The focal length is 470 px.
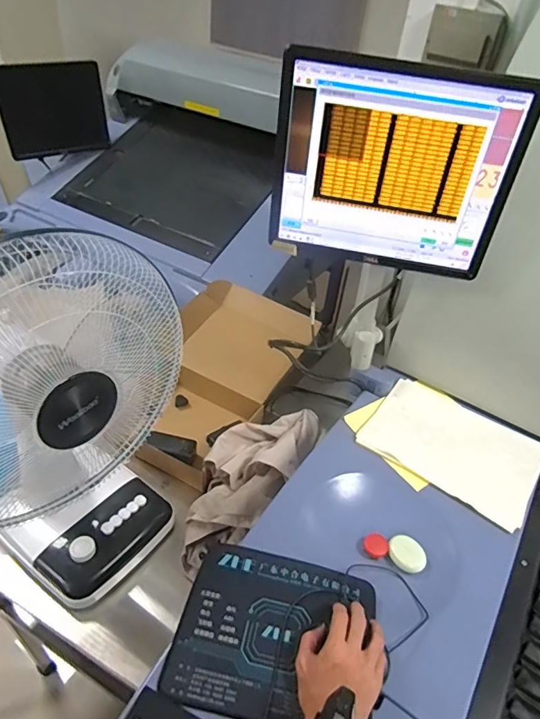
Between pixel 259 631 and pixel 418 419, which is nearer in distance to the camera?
pixel 259 631

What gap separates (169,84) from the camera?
6.280 ft

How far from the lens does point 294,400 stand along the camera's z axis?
1631 mm

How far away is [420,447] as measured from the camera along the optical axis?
2.848ft

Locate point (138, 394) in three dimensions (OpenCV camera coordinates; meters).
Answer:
(-0.250, 0.067, 0.908)

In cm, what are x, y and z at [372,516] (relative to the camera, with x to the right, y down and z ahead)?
(17.2, 26.4, 77.8)

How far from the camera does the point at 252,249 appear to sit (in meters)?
1.54

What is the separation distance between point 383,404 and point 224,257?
0.84m

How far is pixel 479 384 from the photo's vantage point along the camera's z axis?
3.126 ft

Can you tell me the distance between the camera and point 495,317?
0.91m

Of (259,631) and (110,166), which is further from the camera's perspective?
(110,166)

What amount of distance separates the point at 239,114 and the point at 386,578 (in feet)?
5.91

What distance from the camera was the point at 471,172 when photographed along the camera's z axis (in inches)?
28.22

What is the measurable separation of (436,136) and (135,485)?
34.22 inches

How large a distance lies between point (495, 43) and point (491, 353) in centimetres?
101.2

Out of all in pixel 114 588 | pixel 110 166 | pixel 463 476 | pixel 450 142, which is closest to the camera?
pixel 450 142

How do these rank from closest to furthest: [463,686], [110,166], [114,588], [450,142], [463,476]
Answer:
[463,686] < [450,142] < [463,476] < [114,588] < [110,166]

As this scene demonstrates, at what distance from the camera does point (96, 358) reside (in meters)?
0.84

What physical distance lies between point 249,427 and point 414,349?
41.4cm

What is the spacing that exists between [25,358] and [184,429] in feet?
1.93

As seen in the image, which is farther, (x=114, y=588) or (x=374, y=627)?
(x=114, y=588)

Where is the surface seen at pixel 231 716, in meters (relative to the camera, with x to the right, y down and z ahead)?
(-0.045, 0.416, 0.539)

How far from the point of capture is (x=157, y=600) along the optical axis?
931 mm
